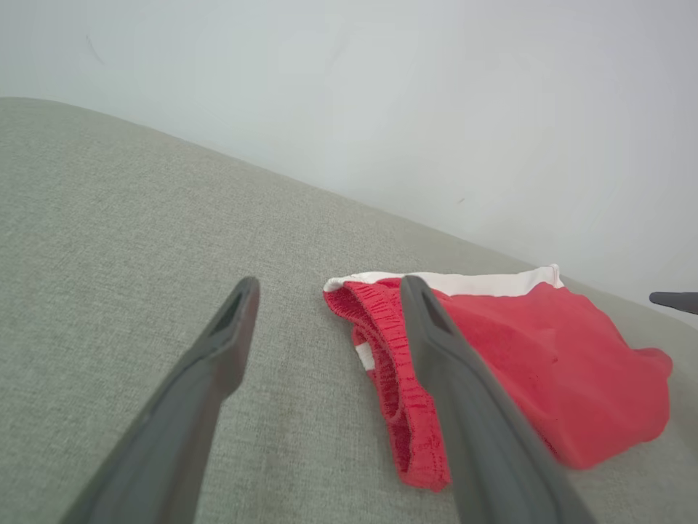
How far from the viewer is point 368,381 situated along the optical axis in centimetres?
21.1

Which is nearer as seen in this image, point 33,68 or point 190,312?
point 190,312

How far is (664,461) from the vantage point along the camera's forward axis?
262 mm

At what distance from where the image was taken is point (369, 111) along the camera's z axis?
1.703ft

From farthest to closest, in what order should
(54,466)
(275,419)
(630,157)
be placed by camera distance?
(630,157)
(275,419)
(54,466)

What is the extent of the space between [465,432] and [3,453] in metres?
0.175

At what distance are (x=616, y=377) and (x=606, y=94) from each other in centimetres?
43.1

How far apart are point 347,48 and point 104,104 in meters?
0.360

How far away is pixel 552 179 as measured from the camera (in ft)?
1.916

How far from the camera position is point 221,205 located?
0.961ft

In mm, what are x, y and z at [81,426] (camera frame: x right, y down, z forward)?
(-116, 71, 139)

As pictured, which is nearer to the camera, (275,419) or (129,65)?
(275,419)

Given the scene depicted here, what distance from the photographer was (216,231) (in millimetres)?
263

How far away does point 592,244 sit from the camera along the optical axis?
0.655 meters

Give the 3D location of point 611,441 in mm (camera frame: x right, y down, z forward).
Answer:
(174, 119, 231)

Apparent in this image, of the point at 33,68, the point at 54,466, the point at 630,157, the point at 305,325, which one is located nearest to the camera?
the point at 54,466

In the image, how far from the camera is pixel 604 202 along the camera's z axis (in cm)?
60.8

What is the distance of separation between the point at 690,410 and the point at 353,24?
565mm

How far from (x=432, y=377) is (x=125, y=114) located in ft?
1.969

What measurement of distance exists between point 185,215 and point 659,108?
661 mm

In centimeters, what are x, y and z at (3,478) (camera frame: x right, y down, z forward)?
(-13.4, 8.4, 11.7)

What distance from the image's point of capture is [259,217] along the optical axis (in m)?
0.300

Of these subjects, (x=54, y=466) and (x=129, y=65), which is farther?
(x=129, y=65)
